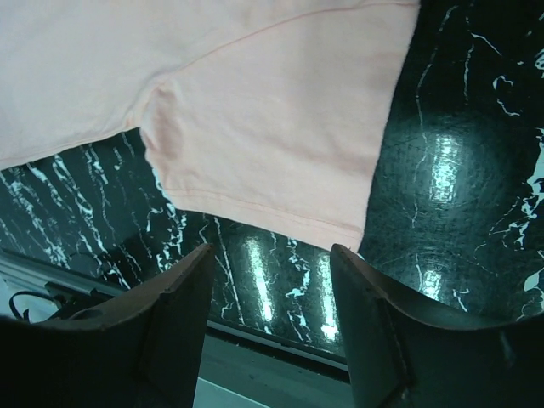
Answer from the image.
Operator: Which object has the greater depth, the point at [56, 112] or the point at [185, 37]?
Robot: the point at [56, 112]
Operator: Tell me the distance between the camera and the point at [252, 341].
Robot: 15.9in
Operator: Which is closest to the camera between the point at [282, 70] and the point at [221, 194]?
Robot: the point at [282, 70]
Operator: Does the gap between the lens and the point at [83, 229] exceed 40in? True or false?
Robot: false
